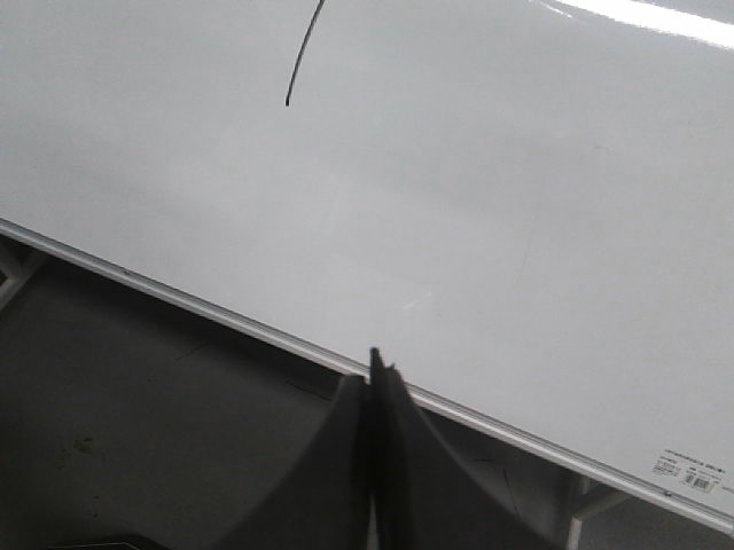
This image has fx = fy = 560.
Depth estimate for pixel (143, 260), please. Tell me briefly.

Pixel (143, 260) has a depth from the camera of 55.8 centimeters.

Which is closer to where the photo was taken from, pixel (26, 394) or pixel (135, 173)? Use a full sentence.

In the depth comparison of pixel (26, 394) and pixel (135, 173), the closer one is pixel (135, 173).

Tell me the distance from the viewpoint to pixel (626, 460). Tell me briefly.

The camera sees pixel (626, 460) at a depth of 47.0 centimeters.

Estimate how far from the lens pixel (181, 103) is. Tell me briefly.

The scene depth at pixel (181, 103) is 48.0 centimeters.

Give an estimate of the distance between pixel (143, 260) and pixel (49, 424). Use a full sentence.

A string stretched from pixel (143, 260) to pixel (49, 424) would measure 81.6 centimeters.

